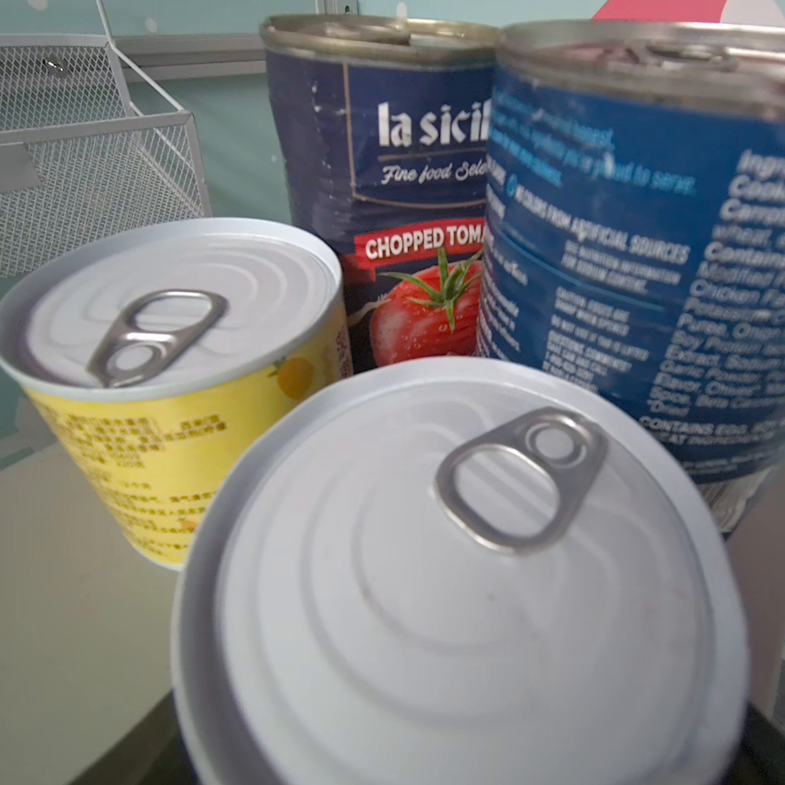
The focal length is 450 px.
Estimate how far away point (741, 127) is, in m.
0.061
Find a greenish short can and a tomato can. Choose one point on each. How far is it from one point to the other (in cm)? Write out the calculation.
Greenish short can: at (462, 589), depth ~ 6.0 cm
Tomato can: at (378, 174), depth ~ 11.6 cm
Gap in the image plane ~ 7.9 cm
Depth gap = 11.6 - 6.0 = 5.6 cm
Distance = sqrt(gap in the image plane**2 + depth gap**2) = sqrt(7.9**2 + 5.6**2) = 9.7 cm
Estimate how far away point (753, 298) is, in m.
0.074
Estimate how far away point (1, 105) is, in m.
0.343
